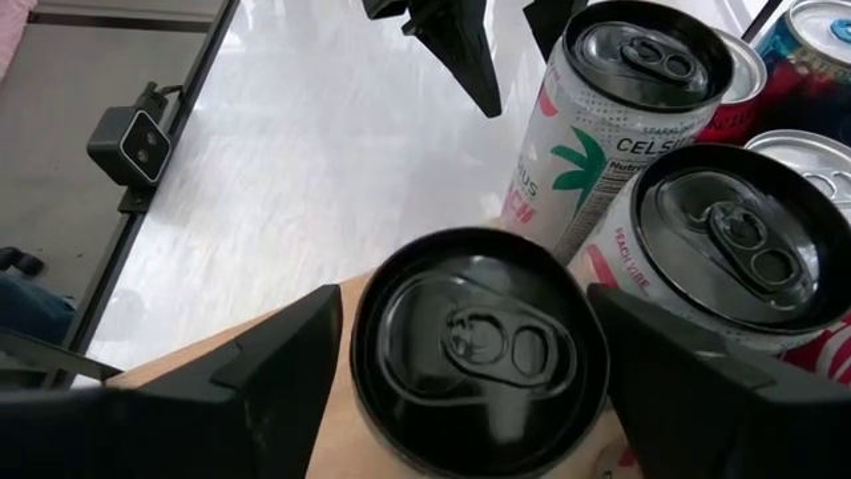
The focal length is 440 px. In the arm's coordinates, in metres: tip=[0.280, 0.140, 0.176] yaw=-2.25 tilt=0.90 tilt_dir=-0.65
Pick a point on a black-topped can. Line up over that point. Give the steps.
Black-topped can: at (475, 342)
Spot straight below the gripper: (464, 314)
Offset right in the picture ~ 0.002 m
Offset up in the picture ~ -0.012 m
Picture right, in the arm's axes = (cos(yaw), sin(yaw)) = (cos(-2.25), sin(-2.25)) = (-0.628, -0.778)
Picture up, in the arm's axes = (-sin(yaw), cos(yaw)) = (0.778, -0.628)
Move = offset right * picture right + offset up * picture up = 0.002 * (-0.628, -0.778) + (-0.012) * (0.778, -0.628) = (-0.011, 0.006) m
Goal = tip + move = (0.280, 0.140) + (-0.011, 0.006) = (0.269, 0.146) m
Distance to move = sqrt((-0.011)**2 + 0.006**2) = 0.013 m
Lined up before the move (within 0.02 m)? 0.013 < 0.02, so yes
